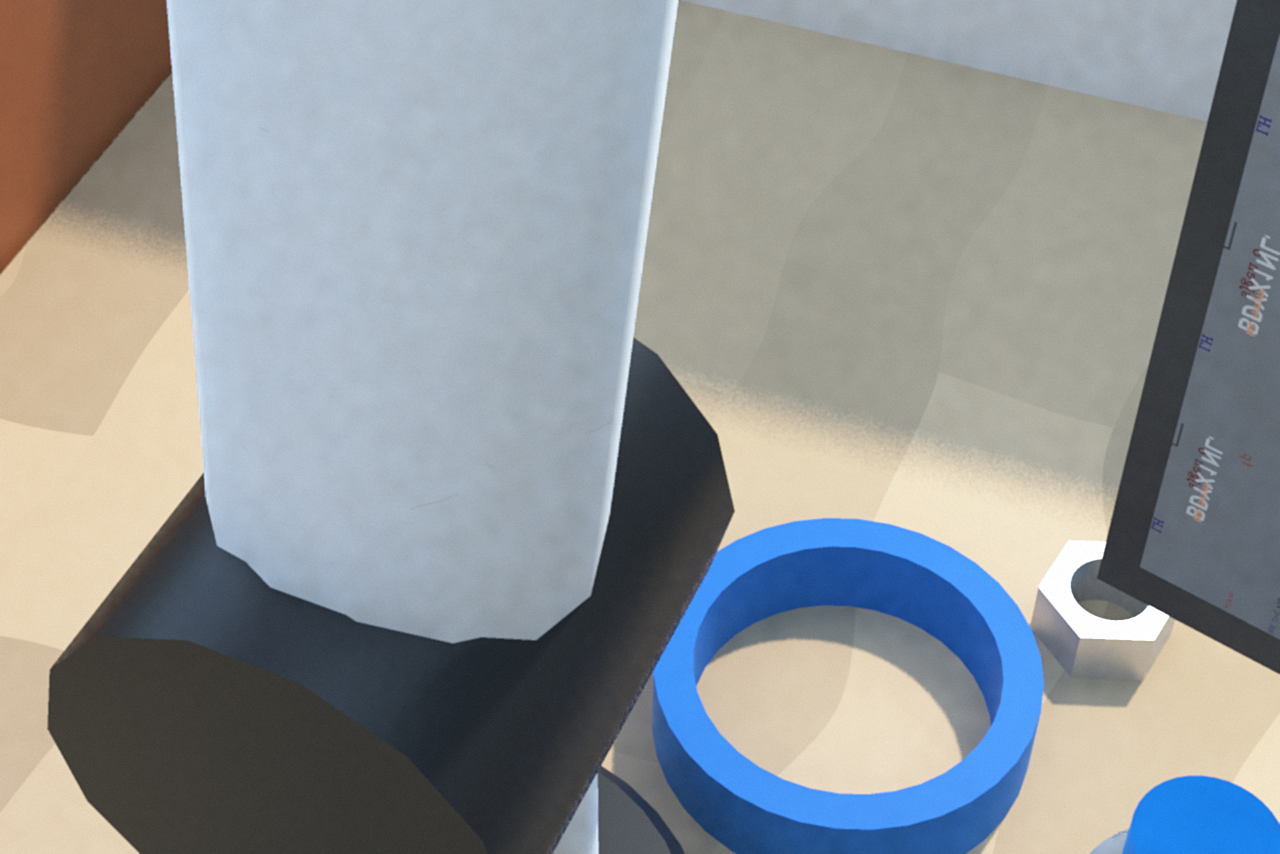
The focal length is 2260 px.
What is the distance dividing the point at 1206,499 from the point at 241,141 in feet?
0.822

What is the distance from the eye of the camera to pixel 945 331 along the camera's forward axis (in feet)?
2.197

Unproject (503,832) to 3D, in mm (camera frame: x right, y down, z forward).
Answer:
(-22, 65, 360)

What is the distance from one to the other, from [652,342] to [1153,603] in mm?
210

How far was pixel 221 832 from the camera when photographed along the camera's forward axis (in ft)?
1.279

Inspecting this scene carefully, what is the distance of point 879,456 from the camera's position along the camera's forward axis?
2.082ft

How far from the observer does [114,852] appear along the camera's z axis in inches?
21.39

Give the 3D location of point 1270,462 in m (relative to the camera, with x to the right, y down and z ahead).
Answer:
(0.126, 0.007, 0.450)

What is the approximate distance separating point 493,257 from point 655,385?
11.1 centimetres

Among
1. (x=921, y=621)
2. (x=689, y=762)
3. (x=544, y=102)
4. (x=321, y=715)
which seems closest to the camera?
(x=544, y=102)

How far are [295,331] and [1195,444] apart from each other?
22.0 centimetres

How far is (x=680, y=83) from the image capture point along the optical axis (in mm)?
750

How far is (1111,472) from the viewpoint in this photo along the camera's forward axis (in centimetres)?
63.1

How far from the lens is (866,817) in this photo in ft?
1.717

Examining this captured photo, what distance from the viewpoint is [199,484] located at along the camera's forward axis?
15.69 inches

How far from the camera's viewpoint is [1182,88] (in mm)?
733

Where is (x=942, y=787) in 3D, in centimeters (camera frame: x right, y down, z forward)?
(7.1, 8.4, 52.9)

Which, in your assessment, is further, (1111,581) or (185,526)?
(1111,581)

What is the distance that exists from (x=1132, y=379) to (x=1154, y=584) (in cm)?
17.3

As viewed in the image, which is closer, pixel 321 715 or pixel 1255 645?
pixel 321 715

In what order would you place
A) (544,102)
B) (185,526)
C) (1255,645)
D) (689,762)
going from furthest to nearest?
1. (689,762)
2. (1255,645)
3. (185,526)
4. (544,102)

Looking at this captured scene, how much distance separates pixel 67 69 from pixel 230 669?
389mm

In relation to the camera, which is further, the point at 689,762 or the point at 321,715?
the point at 689,762
